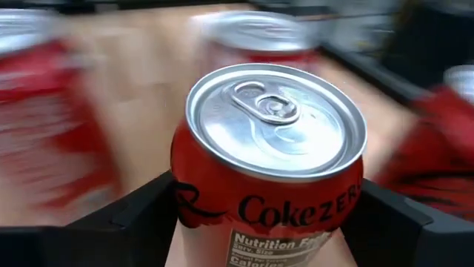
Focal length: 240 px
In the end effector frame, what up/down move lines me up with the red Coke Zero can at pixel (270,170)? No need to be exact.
Up 0.03 metres
